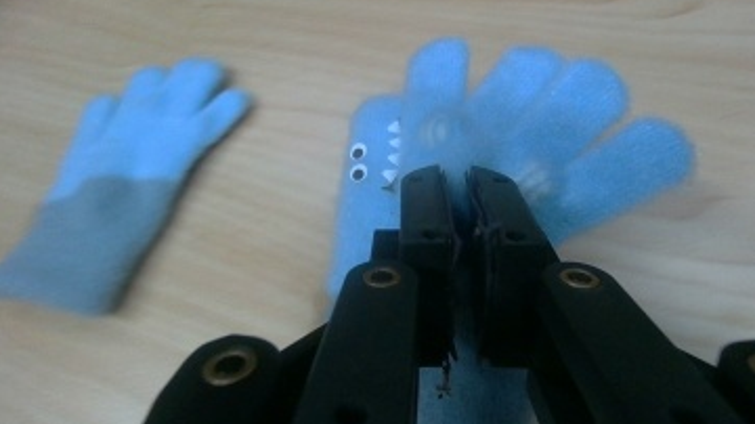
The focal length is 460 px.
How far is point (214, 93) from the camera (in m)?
0.23
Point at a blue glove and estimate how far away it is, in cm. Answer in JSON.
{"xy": [147, 131], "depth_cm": 21.4}
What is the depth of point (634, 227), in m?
0.17
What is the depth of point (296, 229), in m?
0.19
